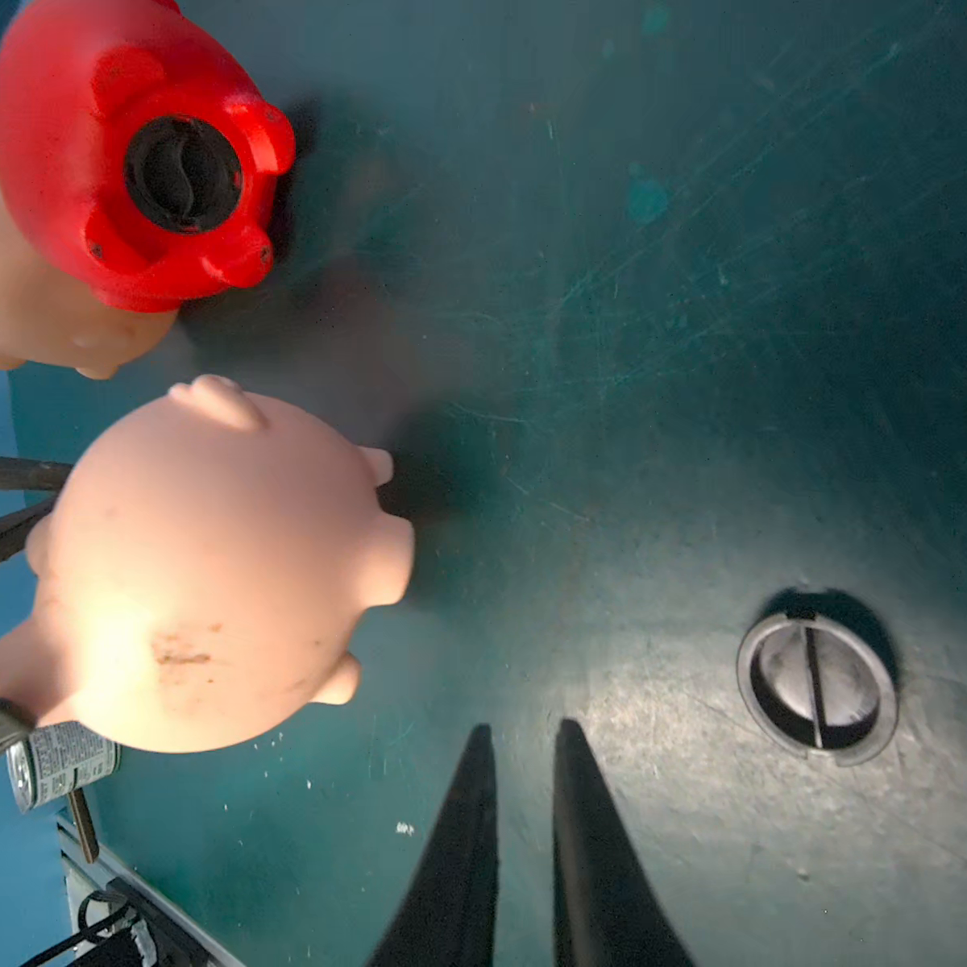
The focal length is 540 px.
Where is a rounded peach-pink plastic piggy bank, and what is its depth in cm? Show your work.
Position in the image: (218, 549)
Opposite edges: (52, 513), (359, 668)
Apparent size = √((359 − 52)² + (668 − 513)²) = 344 px
Actual size ≈ 10.7 cm
Distance = focal length × actual size / apparent size = 540 × 10.7 / 344 = 16.8 cm
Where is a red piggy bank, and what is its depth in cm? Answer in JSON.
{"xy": [143, 143], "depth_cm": 21.3}
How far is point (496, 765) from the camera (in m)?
0.210
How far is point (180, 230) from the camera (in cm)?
23.8
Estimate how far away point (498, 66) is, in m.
0.190
